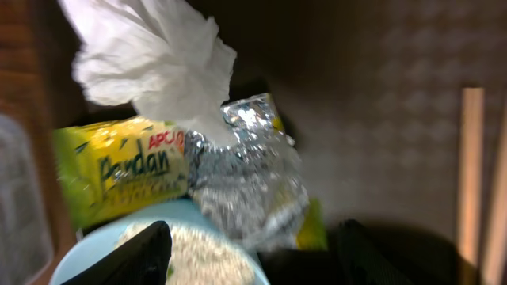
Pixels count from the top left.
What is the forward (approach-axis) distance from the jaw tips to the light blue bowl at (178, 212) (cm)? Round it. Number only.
3
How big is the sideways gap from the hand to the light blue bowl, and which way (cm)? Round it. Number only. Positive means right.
-4
